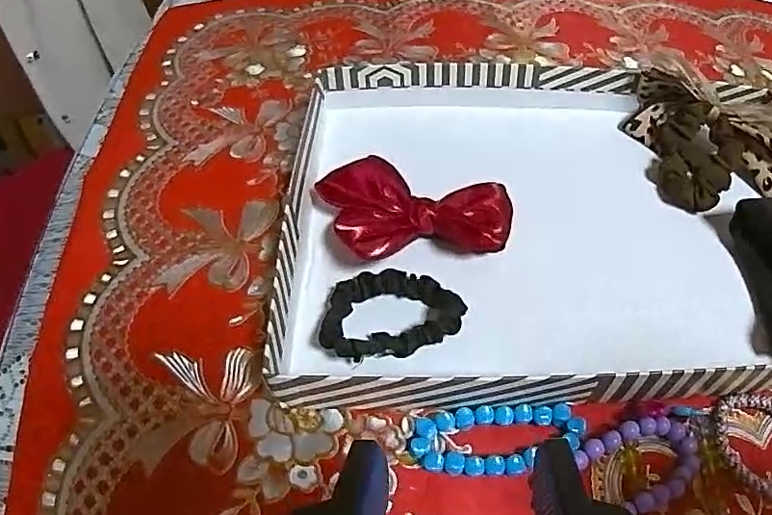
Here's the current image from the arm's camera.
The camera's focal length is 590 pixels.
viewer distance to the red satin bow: 31.5 cm
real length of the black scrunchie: 7.2 cm
